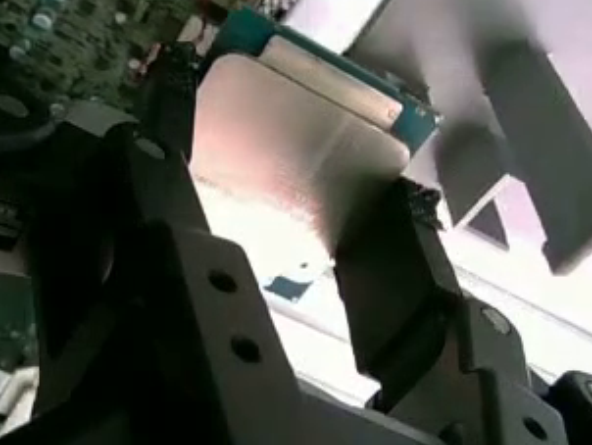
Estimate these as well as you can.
For the spot at pixel x=200, y=38 versus the spot at pixel x=275, y=220, the deeper object is the spot at pixel x=200, y=38.
In camera coordinates, the spot at pixel x=198, y=134 has a depth of 14.1 cm.
Judging by eye, the spot at pixel x=567, y=259 is 26.0 cm from the camera.
The depth of the spot at pixel x=32, y=104 is 10.7 cm.
In this image, the depth of the spot at pixel x=338, y=61 is roughly 14.0 cm.
Seen from the camera, the spot at pixel x=591, y=271 lies at a depth of 25.9 cm.
